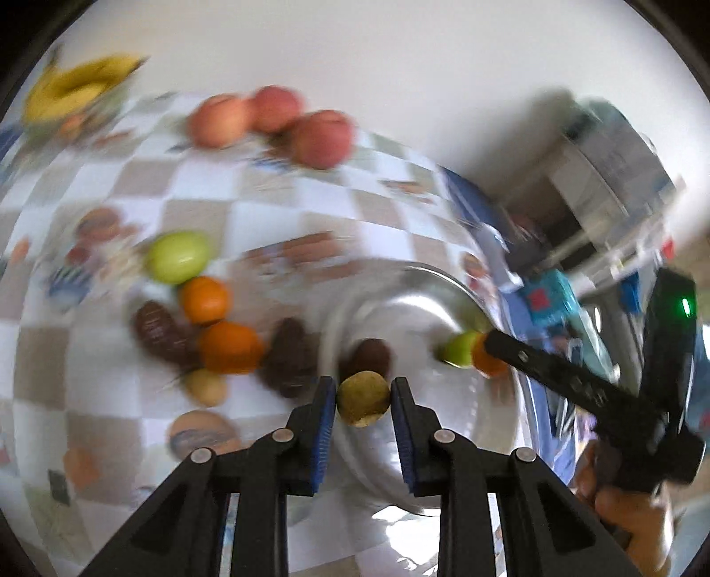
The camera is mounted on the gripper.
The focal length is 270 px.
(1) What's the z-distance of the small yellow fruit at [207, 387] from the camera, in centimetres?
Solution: 14.2 cm
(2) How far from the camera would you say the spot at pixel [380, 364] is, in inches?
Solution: 7.9 in
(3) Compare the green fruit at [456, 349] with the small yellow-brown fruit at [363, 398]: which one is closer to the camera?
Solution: The small yellow-brown fruit
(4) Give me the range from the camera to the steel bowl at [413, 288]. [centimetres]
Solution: 27.2 cm
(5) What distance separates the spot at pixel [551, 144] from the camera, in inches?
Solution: 17.5 in
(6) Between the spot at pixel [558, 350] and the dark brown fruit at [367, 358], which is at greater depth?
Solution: The spot at pixel [558, 350]
